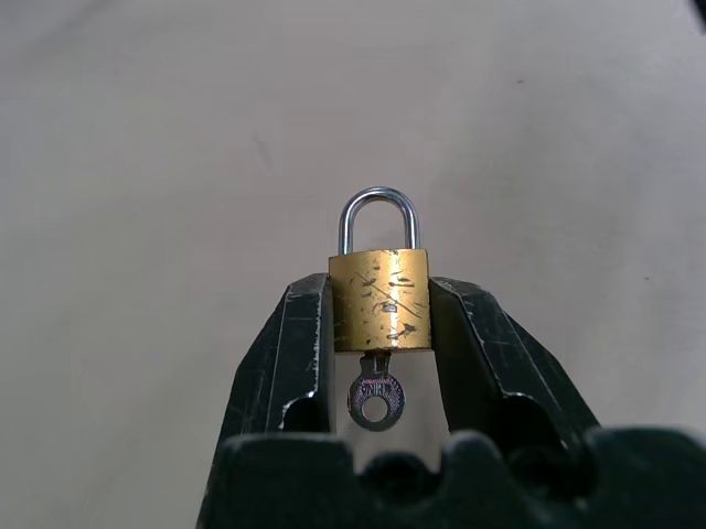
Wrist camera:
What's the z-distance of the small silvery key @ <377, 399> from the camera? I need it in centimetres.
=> 9.0
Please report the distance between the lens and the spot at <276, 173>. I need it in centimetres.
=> 14.0
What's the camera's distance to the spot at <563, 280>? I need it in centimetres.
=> 13.8
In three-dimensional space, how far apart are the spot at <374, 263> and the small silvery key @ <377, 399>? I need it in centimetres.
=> 2.8
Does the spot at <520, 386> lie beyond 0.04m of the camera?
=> yes
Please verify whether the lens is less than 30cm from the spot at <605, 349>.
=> yes
